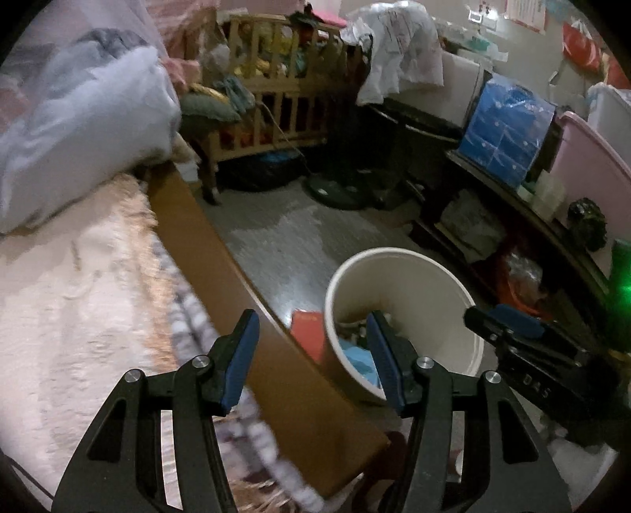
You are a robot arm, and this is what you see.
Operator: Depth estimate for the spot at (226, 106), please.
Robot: 0.422 m.
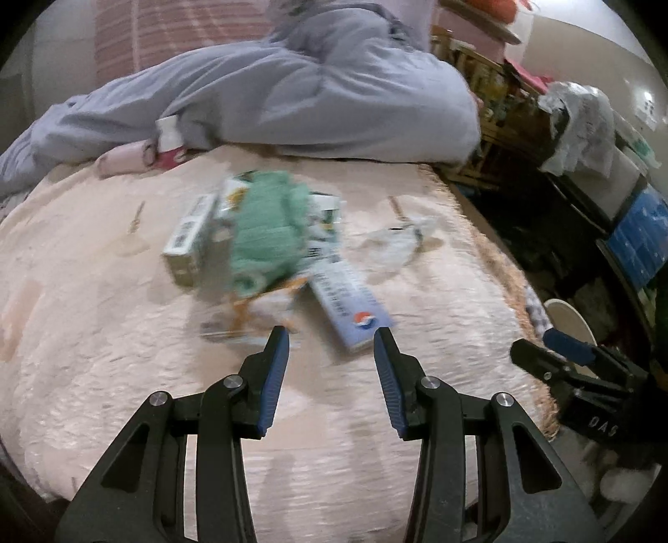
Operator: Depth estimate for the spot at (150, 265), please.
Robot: 0.249 m.
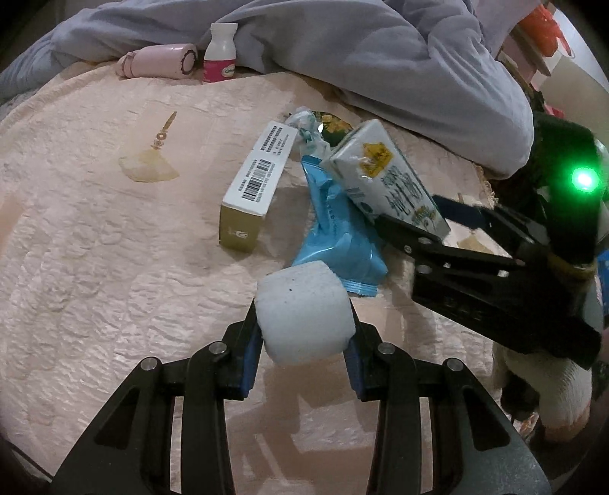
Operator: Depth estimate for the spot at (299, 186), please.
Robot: 0.215 m.
